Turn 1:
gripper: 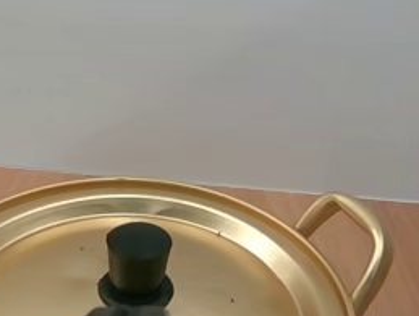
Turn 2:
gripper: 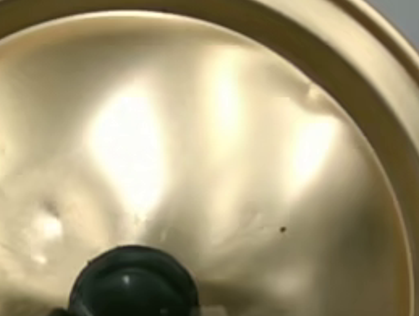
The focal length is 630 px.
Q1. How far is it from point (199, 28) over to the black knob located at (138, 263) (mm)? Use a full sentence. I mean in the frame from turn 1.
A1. The real-world distance between point (199, 28) and the black knob located at (138, 263) is approximately 213 mm.

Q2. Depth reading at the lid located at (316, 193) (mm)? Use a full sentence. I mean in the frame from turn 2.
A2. The range from the camera to the lid located at (316, 193) is 154 mm.

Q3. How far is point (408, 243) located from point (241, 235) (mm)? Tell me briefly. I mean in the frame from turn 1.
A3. Going straight from point (408, 243) to point (241, 235) covers 183 mm.

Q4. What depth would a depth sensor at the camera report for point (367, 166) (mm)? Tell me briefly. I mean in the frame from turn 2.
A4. The distance between the lens and point (367, 166) is 155 mm.

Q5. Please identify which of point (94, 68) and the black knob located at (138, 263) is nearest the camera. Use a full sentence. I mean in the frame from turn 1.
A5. Between point (94, 68) and the black knob located at (138, 263), the one more in the foreground is the black knob located at (138, 263).

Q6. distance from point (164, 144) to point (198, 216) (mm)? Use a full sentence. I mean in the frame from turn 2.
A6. Measured in 3D, the distance from point (164, 144) to point (198, 216) is 19 mm.

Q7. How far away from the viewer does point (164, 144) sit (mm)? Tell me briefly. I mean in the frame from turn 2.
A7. The camera is separated from point (164, 144) by 152 mm.

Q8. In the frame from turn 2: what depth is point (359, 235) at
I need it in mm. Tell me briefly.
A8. Point (359, 235) appears at a camera distance of 154 mm.

